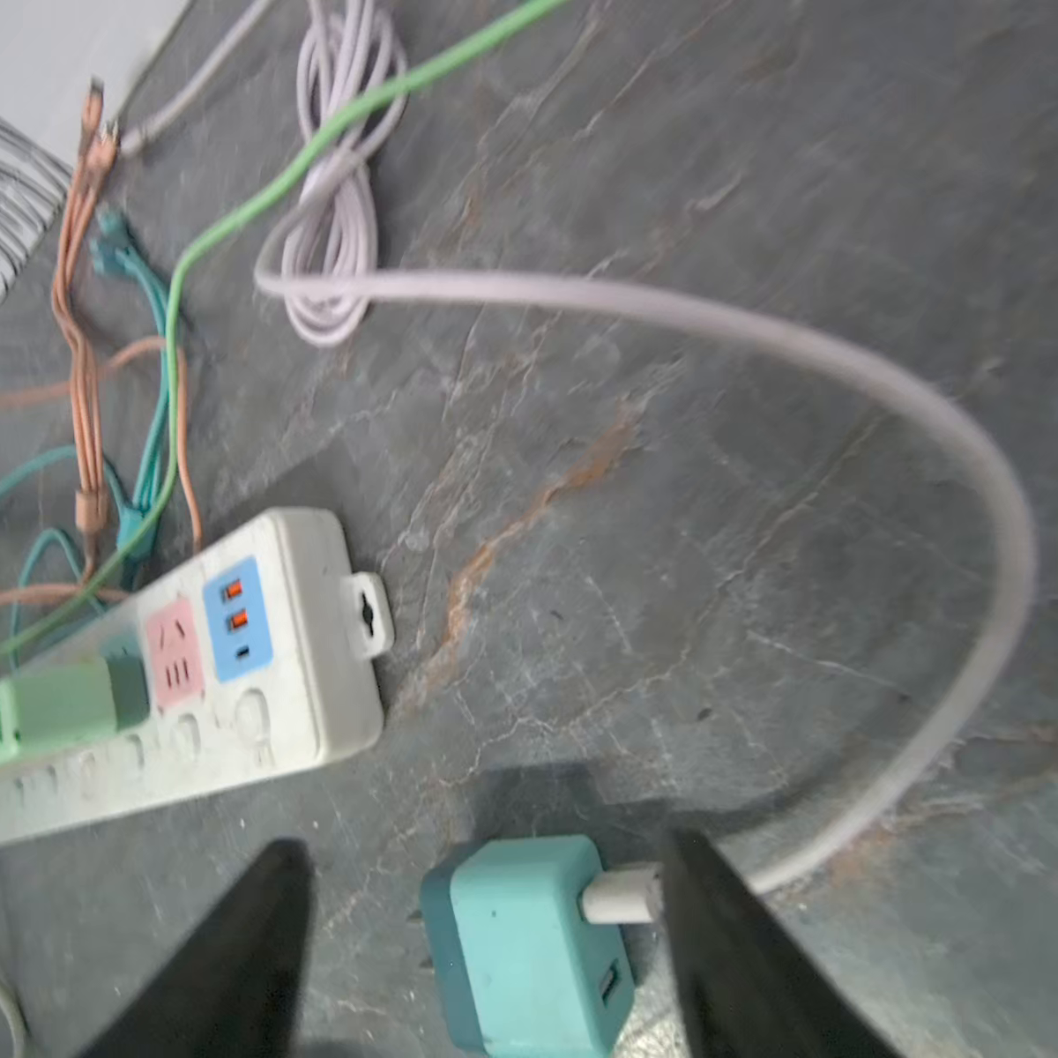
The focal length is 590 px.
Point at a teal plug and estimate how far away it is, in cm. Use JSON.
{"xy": [534, 972], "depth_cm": 14.0}
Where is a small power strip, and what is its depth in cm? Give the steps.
Pixel: (258, 633)
Edge pixels: (151, 585), (202, 794)
Size in pixels = sqrt((202 - 151)^2 + (794 - 585)^2) = 215 px
Real size ≈ 7.7 cm
Distance = focal length * real size / size in pixels = 590 * 7.7 / 215 = 21.1 cm
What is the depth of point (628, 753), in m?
0.155
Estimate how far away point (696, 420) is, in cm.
14.6
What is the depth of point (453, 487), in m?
0.188
